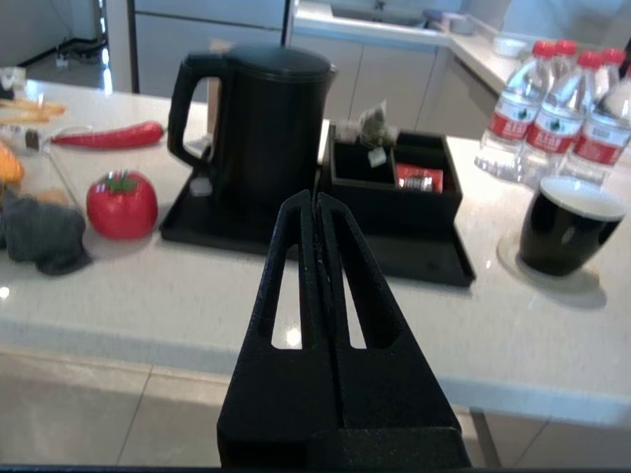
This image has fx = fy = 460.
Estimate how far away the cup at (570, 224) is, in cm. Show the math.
Real size ≈ 11.8 cm
Endpoints: (548, 274), (589, 183)
Apparent size = √((589 − 548)² + (274 − 183)²) = 100 px
Distance = focal length × real size ÷ apparent size = 460 × 11.8 ÷ 100 = 54.3 cm
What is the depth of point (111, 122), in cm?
76.4
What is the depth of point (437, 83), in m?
1.93
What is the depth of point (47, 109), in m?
0.77
